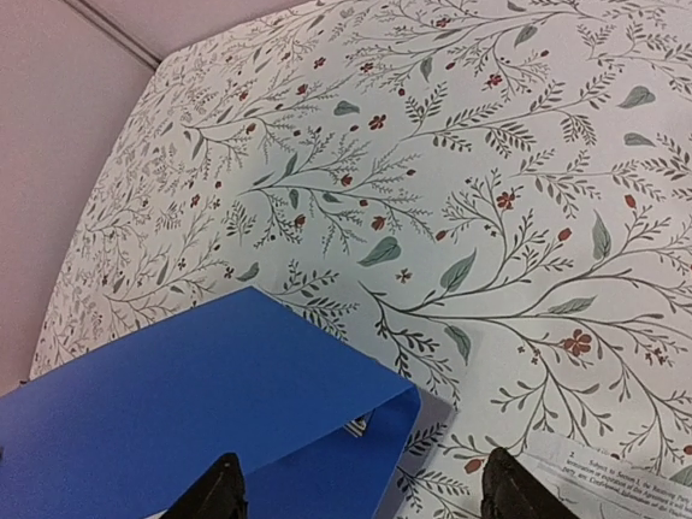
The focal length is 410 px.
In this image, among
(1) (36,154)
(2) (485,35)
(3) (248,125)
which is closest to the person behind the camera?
(2) (485,35)

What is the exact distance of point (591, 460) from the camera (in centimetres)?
17.9

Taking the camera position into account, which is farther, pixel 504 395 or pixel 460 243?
pixel 460 243

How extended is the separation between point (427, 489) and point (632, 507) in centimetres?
12.3

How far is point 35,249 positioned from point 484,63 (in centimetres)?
80.1

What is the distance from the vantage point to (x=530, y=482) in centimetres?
7.1

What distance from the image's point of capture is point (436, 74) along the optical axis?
1.092ft

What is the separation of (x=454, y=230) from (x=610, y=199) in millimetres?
109

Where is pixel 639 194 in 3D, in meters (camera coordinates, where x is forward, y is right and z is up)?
(0.212, 0.185, 0.042)

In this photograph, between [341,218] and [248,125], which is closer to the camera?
[341,218]

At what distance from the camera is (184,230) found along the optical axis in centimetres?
44.5

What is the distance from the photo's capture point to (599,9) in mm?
266

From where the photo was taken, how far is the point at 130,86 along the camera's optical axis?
752mm

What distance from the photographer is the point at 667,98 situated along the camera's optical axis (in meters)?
0.216

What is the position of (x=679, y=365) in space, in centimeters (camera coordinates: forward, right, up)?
(17.0, 18.4, -5.9)

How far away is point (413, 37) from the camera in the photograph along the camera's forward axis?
1.198 ft

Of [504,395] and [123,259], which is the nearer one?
[504,395]

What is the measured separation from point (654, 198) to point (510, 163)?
0.339 feet

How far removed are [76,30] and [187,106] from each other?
15.04 inches

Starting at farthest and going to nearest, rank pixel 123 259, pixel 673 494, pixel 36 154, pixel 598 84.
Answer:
1. pixel 36 154
2. pixel 123 259
3. pixel 598 84
4. pixel 673 494

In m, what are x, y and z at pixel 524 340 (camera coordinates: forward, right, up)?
(0.224, 0.105, -0.048)

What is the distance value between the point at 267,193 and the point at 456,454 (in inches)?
11.15

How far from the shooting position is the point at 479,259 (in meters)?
0.257
